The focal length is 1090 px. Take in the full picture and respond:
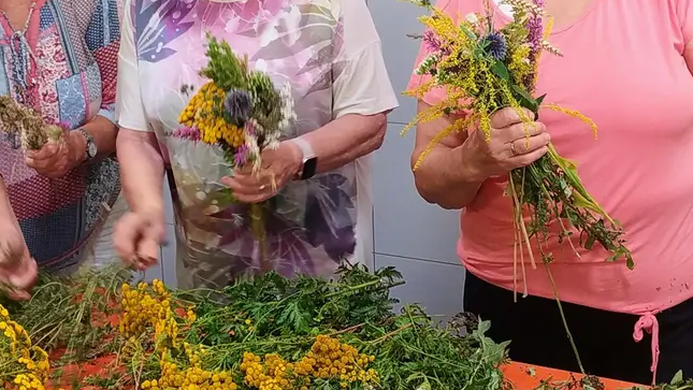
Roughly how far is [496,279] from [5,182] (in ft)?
4.02

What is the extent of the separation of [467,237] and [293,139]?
43cm

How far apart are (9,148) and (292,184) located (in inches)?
27.7

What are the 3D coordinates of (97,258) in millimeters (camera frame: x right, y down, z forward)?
(-632, 161, 2844)

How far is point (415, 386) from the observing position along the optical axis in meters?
1.80

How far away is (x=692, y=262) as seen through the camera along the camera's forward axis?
220 cm

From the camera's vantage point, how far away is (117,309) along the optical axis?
2255 millimetres

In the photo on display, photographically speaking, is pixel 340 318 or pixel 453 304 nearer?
pixel 340 318

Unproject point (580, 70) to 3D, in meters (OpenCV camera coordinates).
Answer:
(0.46, -0.25, 2.11)

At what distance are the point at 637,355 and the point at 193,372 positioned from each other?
947 millimetres

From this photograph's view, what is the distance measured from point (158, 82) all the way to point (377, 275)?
71cm

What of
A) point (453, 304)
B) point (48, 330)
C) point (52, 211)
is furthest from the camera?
point (453, 304)

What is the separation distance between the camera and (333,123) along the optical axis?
2.39m

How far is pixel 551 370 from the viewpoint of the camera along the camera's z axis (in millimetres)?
1927

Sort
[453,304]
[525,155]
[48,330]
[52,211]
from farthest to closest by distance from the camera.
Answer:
[453,304] → [52,211] → [48,330] → [525,155]

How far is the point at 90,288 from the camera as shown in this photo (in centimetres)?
226

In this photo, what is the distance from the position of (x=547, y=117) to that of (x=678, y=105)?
0.84 feet

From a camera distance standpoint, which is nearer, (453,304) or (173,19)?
(173,19)

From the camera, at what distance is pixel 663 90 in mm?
2080

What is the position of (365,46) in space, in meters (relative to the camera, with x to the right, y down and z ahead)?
(0.05, -0.33, 2.44)

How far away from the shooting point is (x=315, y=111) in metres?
2.43

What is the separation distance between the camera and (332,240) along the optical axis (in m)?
2.53

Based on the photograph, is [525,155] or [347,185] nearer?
[525,155]
